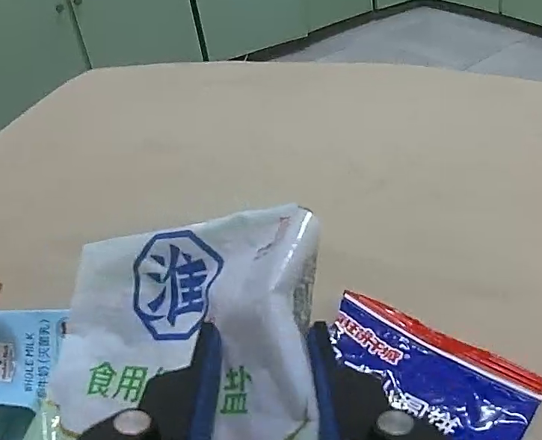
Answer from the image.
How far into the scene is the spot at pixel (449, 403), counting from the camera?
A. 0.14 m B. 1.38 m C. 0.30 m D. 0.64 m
A. 0.14 m
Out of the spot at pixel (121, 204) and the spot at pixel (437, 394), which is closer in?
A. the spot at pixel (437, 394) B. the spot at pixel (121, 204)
A. the spot at pixel (437, 394)
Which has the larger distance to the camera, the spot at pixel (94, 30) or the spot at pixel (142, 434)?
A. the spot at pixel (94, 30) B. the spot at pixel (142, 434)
A. the spot at pixel (94, 30)
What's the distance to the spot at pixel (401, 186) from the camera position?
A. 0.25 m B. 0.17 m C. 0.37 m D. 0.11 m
A. 0.25 m
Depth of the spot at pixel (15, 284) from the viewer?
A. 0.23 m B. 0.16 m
A. 0.23 m
